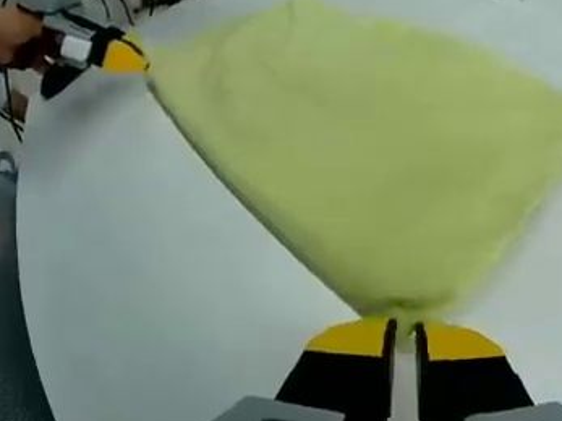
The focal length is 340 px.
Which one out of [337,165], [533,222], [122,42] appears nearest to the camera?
[533,222]

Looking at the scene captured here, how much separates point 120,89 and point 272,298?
1.006ft

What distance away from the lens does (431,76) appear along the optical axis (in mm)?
218

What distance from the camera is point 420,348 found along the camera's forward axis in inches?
3.41

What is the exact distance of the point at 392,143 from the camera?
0.19m

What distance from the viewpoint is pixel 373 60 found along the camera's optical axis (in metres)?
0.25

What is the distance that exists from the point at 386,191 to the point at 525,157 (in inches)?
3.30

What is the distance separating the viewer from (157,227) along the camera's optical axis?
19.5 cm

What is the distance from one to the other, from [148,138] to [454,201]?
0.22m

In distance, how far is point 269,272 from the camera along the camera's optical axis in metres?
0.16

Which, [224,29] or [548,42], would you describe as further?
[224,29]

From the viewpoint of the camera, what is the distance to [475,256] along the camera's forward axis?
0.13m

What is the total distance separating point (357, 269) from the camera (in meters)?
0.15

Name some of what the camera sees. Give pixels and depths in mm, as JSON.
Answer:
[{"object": "garment", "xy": [376, 138], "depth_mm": 194}]

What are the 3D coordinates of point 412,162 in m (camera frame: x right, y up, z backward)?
(0.071, 0.026, -0.175)

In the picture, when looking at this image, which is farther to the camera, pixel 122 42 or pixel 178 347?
pixel 122 42

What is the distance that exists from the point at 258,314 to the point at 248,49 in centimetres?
25.7

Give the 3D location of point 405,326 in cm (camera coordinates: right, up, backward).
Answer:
(4.6, -4.7, -12.5)
